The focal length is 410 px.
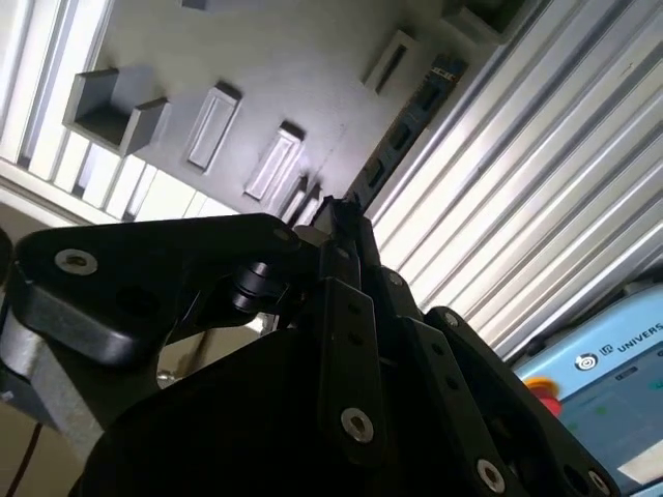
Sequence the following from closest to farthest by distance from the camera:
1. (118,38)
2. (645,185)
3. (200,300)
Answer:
(200,300)
(118,38)
(645,185)

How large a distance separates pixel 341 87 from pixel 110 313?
226 millimetres

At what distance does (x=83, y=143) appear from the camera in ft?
0.94

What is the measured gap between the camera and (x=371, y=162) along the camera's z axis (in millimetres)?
161

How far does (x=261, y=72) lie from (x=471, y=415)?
23.8 cm

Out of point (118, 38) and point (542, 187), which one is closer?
point (118, 38)

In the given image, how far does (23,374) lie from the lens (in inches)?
2.87

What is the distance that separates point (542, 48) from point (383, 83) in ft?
0.33

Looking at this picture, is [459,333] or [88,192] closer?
[459,333]

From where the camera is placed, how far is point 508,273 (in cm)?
32.6

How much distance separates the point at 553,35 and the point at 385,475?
0.912 feet

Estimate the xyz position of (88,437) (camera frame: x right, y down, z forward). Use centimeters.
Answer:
(-3.6, 2.8, 6.1)

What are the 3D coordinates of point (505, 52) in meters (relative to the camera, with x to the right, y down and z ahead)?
(0.108, -0.121, 0.252)

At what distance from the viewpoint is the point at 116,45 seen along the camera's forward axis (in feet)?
0.82

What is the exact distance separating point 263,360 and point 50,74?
11.33 inches

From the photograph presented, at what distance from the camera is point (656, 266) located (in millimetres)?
319

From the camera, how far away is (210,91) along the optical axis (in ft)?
0.83

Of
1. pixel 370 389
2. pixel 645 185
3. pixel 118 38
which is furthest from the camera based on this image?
pixel 645 185

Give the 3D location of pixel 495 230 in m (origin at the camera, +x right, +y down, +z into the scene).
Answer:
(0.125, -0.013, 0.309)

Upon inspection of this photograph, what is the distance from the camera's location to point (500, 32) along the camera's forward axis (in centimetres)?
21.3

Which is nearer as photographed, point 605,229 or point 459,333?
point 459,333

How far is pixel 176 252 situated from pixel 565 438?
8.9cm

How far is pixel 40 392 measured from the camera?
0.07 metres
